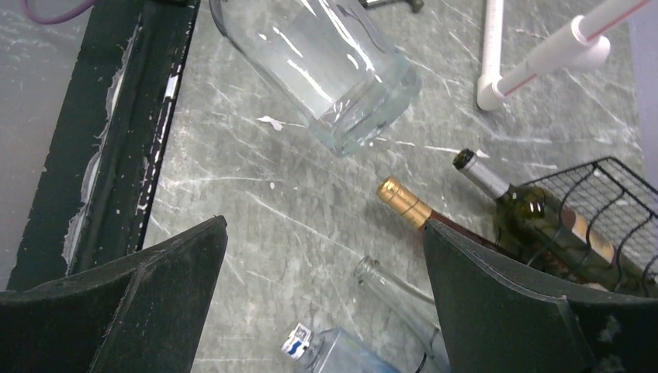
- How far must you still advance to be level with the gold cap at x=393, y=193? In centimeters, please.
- Approximately 15.5 centimeters.
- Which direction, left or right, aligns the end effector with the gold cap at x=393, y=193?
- Right.
